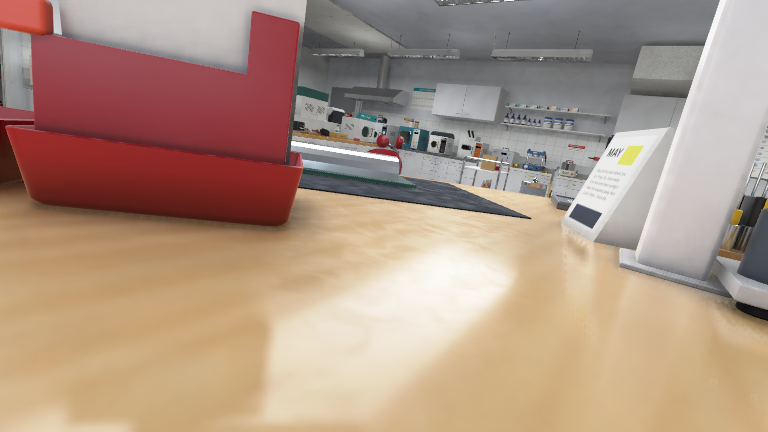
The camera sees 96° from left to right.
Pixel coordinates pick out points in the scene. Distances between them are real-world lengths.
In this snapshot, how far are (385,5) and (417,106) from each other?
2.720 m

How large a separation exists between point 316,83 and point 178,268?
862.0cm

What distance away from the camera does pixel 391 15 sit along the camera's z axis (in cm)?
480.4

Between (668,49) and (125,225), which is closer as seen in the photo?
(125,225)

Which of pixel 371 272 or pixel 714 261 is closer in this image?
pixel 371 272

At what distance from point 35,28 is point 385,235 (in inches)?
11.43

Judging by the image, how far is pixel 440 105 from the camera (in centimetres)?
644.2

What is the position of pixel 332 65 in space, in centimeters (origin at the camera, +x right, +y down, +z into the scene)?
(-121.3, -354.5, 822.1)

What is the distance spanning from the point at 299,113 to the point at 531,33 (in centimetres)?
326.1

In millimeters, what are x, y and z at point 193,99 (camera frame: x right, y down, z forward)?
(-143, -87, 262)

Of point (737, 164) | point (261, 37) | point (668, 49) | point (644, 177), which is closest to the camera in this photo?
point (261, 37)

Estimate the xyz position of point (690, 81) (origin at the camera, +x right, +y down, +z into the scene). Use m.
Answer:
(3.600, -1.580, 4.100)

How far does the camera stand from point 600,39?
4.388 m

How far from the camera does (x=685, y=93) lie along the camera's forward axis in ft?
15.206

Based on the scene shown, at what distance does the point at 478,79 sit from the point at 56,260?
272.60 inches

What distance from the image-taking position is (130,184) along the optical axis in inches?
10.27

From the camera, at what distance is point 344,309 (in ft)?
0.596

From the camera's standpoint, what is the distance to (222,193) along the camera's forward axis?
277 millimetres

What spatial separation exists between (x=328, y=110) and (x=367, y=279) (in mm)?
5510

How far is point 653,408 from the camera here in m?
0.144

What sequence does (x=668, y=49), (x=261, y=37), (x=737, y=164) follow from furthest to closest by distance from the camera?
1. (x=668, y=49)
2. (x=737, y=164)
3. (x=261, y=37)

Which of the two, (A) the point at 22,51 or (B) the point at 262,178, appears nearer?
(B) the point at 262,178

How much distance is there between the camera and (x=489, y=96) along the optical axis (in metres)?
5.937
